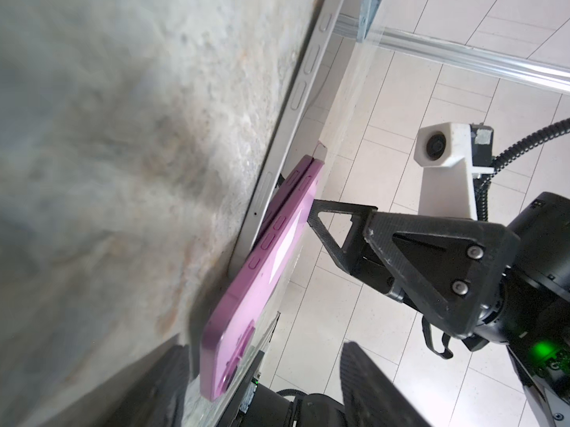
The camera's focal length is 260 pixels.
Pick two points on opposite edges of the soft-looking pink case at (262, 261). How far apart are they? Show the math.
Physical span ≈ 13.6 cm
Opposite edges: (200, 390), (312, 158)
Apparent span = √((312 − 200)² + (390 − 158)²) = 258 px
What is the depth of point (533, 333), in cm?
20.7
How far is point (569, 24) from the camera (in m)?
0.522
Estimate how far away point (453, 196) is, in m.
0.194
